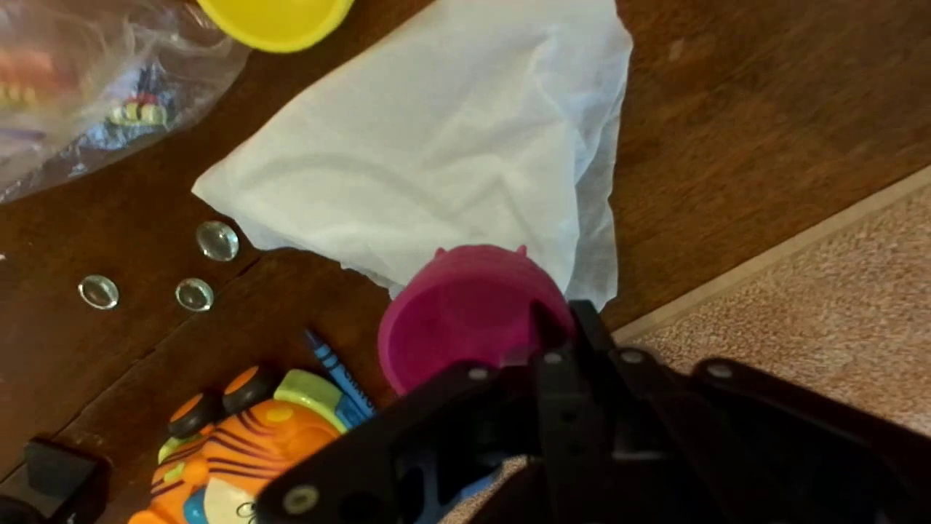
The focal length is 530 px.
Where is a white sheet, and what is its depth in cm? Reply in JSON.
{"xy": [437, 160], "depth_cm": 22.0}
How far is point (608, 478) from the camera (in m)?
0.081
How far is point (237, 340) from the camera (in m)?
0.290
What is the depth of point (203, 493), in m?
0.273
